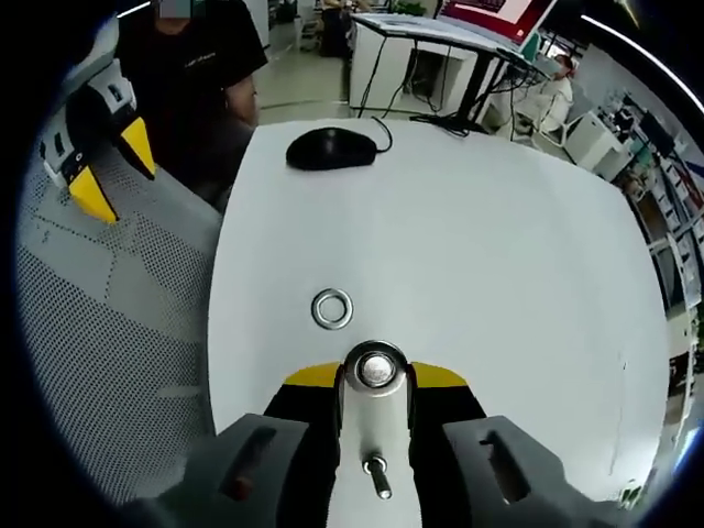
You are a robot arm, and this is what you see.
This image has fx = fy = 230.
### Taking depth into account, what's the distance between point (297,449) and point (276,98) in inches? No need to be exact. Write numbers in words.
Ninety-eight inches

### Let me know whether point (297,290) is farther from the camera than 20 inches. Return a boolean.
False

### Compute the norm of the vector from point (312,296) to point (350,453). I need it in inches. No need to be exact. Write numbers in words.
Six inches

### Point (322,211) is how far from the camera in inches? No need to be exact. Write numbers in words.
Nine inches

